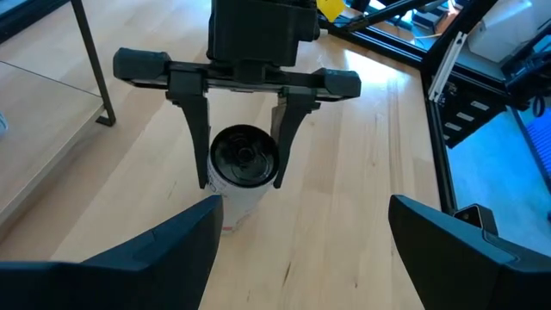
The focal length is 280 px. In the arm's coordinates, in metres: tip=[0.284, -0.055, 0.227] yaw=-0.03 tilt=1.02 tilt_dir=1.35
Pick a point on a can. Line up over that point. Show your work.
Can: at (244, 168)
Where the gripper would land: (223, 306)
Gap right in the image ~ -0.012 m, ignoring height (the point only appears right of the landing spot because of the viewpoint)
Gap up in the image ~ 0.073 m
Image right, in the arm's axes = (cos(yaw), sin(yaw)) = (cos(-0.03), sin(-0.03)) = (1.000, -0.030)
Image up, in the arm's axes = (-sin(yaw), cos(yaw)) = (0.030, 1.000)
Move = gap right * image right + gap up * image up = -0.012 * (1.000, -0.030) + 0.073 * (0.030, 1.000) = (-0.010, 0.073) m
New position = tip + move = (0.284, -0.055) + (-0.010, 0.073) = (0.274, 0.018) m
Length of the move = sqrt((-0.010)**2 + 0.073**2) = 0.074 m
Lined up before moving (within 0.02 m)? 0.074 >= 0.02, so no
